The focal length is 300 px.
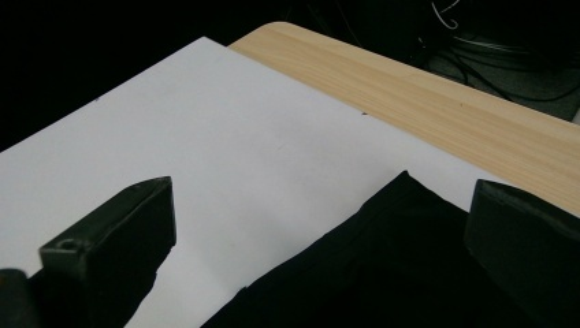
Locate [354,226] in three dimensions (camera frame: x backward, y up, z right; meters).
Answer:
(-0.149, -0.031, 0.033)

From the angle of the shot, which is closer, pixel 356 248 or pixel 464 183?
pixel 356 248

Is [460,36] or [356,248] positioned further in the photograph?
[460,36]

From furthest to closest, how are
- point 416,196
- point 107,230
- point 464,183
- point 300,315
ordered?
point 464,183
point 416,196
point 300,315
point 107,230

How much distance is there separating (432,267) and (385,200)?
3.7 cm

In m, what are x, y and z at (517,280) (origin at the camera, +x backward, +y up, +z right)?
(-0.071, -0.028, 0.055)

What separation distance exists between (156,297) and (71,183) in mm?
115

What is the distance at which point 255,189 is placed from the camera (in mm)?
184

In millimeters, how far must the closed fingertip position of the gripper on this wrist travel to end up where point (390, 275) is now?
60

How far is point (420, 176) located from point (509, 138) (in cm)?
9.2

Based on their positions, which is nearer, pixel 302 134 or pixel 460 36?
pixel 302 134

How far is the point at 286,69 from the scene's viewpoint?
0.972ft

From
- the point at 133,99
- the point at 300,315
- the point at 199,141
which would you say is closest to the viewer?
the point at 300,315

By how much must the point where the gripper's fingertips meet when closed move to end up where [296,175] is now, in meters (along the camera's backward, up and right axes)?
(-0.075, -0.001, -0.005)

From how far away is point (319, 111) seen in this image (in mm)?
221

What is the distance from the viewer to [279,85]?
0.806 ft

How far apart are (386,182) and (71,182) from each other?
21.2cm

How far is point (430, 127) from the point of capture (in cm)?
22.7

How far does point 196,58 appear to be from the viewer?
0.939ft

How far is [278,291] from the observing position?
0.438 ft

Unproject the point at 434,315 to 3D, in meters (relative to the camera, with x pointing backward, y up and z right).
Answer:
(-0.125, -0.064, 0.061)

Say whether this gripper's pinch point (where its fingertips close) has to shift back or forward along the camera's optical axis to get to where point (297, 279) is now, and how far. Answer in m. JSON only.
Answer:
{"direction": "forward", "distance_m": 0.023}

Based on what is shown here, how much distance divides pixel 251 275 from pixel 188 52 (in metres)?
0.234

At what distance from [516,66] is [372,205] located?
1.466 m

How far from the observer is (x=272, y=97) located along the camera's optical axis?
237 millimetres

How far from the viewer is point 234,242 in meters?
0.164

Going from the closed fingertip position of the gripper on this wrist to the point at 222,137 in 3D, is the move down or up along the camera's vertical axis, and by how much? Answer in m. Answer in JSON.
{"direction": "up", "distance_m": 0.026}
